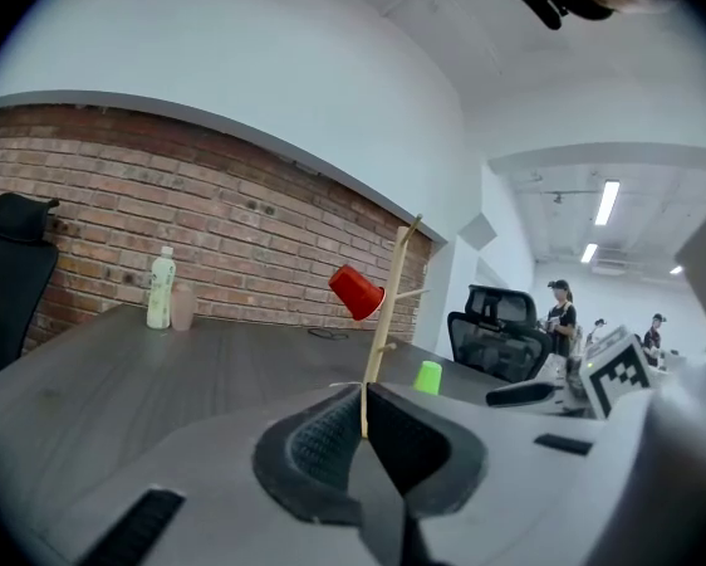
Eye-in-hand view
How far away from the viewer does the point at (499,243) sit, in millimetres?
~1838 millimetres
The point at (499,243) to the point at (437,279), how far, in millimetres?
~1352 millimetres
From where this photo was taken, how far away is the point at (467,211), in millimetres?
~1102 millimetres
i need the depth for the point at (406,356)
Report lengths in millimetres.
~697 millimetres
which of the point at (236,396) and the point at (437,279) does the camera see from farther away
The point at (437,279)
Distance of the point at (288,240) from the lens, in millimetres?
~756 millimetres
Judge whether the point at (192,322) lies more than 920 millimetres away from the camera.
No
